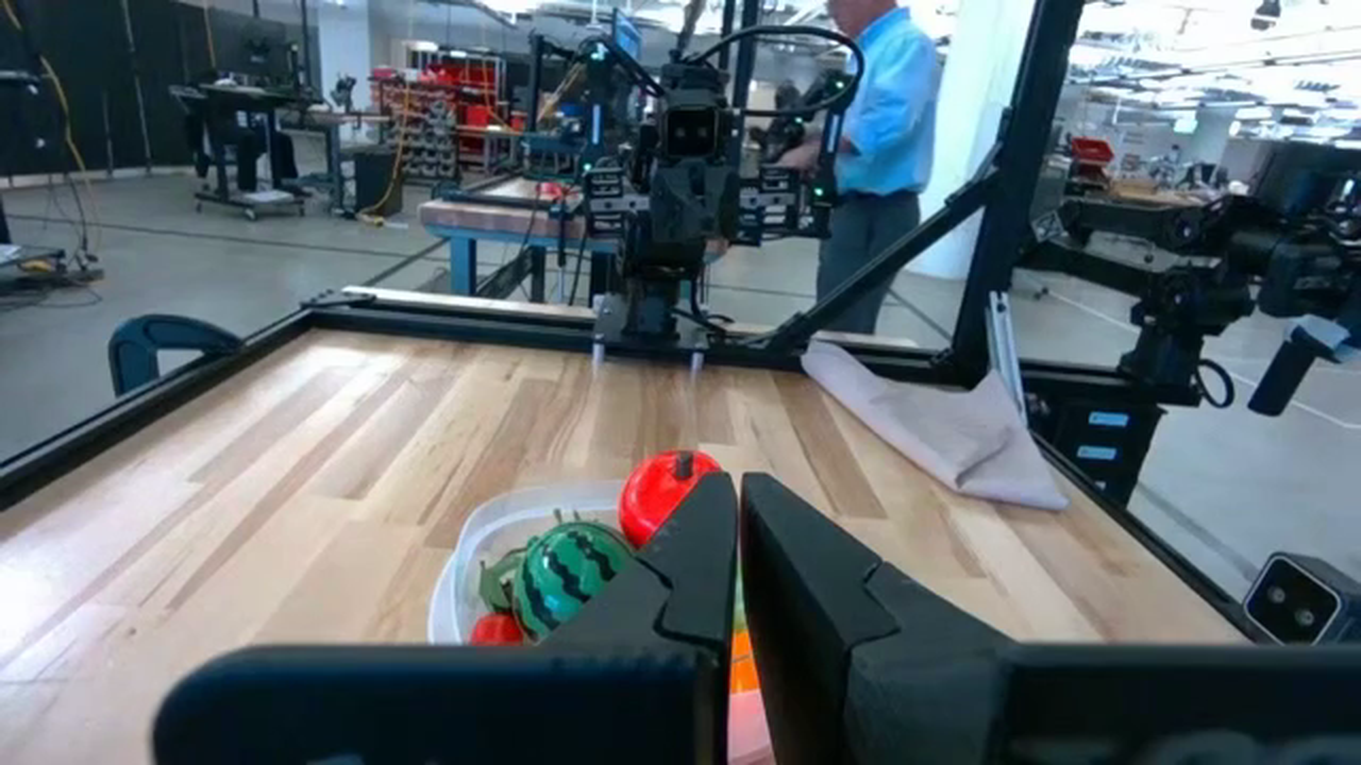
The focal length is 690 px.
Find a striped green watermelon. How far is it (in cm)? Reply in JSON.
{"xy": [579, 553], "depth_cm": 31.4}
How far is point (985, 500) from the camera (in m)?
0.530
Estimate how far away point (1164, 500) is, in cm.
255.2
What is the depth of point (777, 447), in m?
0.580
